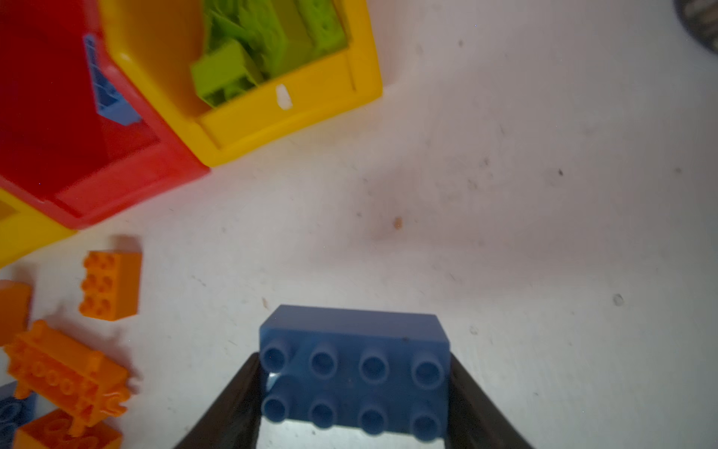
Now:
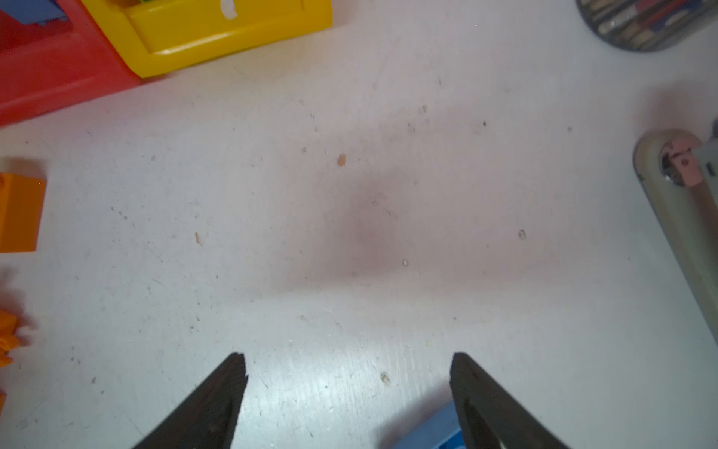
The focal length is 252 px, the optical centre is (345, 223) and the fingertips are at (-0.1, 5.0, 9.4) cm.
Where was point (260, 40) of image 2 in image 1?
[313, 122]
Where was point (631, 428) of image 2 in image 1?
out of view
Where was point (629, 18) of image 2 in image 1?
out of view
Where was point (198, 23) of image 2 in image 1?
[258, 117]
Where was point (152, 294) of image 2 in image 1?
[229, 354]
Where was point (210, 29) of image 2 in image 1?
[269, 121]
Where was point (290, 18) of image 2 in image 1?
[342, 100]
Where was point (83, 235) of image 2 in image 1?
[172, 300]
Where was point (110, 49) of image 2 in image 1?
[187, 152]
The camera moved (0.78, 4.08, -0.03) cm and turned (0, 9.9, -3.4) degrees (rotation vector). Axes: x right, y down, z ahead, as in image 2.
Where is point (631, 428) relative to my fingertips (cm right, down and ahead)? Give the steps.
In image 1: out of view, so can't triangulate
Depth ≈ 15.6 cm
Right of the camera ≈ 17.8 cm
Down from the camera ≈ 11.8 cm
Offset = (right, down, depth) - fingertips = (17.8, 11.8, 15.6) - (-0.1, 5.0, 9.4) = (17.9, 6.8, 6.2) cm
Between the fingers? no
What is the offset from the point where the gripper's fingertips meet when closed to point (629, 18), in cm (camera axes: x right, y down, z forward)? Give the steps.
In image 1: out of view, so can't triangulate
Depth ≈ 15.3 cm
Right of the camera ≈ 17.3 cm
Down from the camera ≈ -11.6 cm
Offset = (right, down, depth) - fingertips = (17.3, -11.6, 15.3) - (-0.1, 5.0, 9.4) = (17.4, -16.6, 5.9) cm
Between the fingers? no
